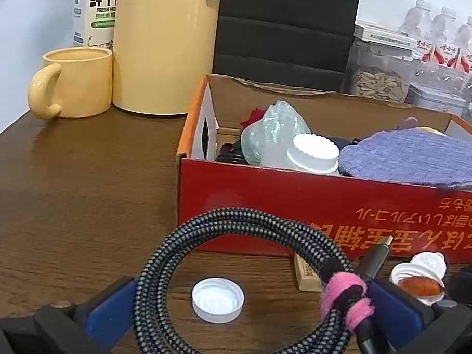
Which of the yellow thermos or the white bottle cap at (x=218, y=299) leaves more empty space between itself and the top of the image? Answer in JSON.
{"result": "the white bottle cap"}
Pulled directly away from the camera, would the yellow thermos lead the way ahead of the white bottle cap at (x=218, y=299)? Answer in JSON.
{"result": "yes"}
